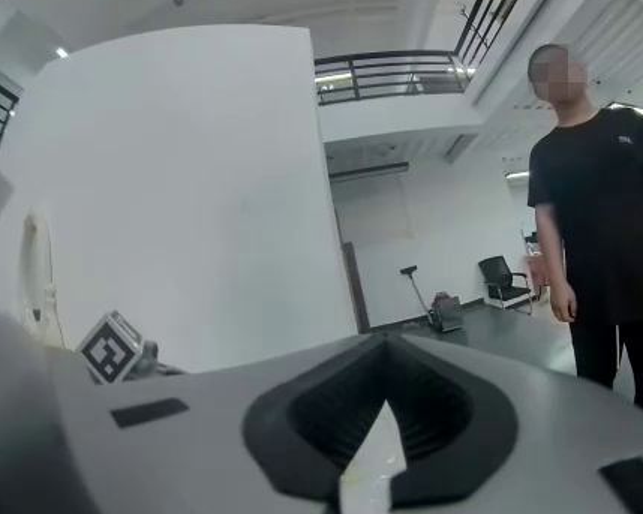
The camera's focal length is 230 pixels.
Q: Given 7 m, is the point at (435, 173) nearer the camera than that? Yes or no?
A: yes
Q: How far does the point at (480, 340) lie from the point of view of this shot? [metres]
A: about 1.88 m
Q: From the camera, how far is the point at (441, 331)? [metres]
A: about 2.45 m
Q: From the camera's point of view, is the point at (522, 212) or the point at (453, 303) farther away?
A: the point at (522, 212)
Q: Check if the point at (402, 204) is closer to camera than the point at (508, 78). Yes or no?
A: no
